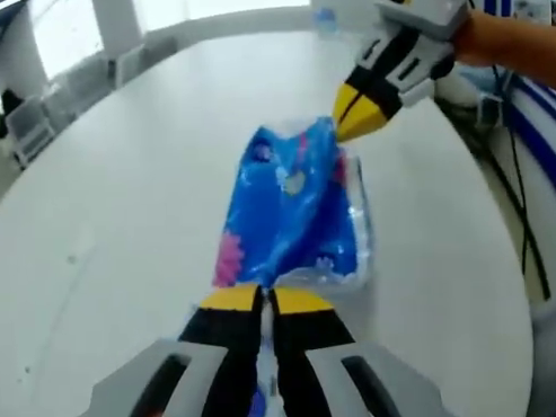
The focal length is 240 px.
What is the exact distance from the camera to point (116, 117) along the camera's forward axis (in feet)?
1.788

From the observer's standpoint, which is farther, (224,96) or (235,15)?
(235,15)

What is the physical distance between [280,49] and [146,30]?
2.035 meters

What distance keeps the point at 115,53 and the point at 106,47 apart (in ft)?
0.591

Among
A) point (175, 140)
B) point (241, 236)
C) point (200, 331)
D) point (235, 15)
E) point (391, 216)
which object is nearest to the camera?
point (200, 331)

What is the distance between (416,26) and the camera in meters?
0.125

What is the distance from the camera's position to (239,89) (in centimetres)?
55.5

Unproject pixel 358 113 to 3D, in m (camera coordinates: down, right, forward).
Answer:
(-0.075, 0.066, 0.174)

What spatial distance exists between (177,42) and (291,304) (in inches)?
103.59

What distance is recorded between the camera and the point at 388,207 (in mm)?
271

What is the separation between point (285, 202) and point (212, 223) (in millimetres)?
142

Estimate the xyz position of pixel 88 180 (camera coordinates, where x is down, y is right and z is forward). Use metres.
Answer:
(-0.044, -0.366, 0.355)

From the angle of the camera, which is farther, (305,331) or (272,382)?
(272,382)

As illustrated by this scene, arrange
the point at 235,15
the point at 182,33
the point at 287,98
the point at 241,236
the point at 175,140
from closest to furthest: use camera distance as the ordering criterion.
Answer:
the point at 241,236 < the point at 175,140 < the point at 287,98 < the point at 235,15 < the point at 182,33

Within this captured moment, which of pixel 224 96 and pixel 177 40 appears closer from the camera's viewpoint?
pixel 224 96

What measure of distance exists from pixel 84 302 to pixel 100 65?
2.404 m

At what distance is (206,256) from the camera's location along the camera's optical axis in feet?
0.808

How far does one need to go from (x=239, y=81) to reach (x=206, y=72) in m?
0.212

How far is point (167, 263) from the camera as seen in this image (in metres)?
0.241

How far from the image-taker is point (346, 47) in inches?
33.91

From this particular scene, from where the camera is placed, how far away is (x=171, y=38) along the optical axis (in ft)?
5.889

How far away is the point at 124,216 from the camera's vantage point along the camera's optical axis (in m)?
0.290

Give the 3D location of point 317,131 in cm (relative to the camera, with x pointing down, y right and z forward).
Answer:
(-5.9, 3.1, 17.5)
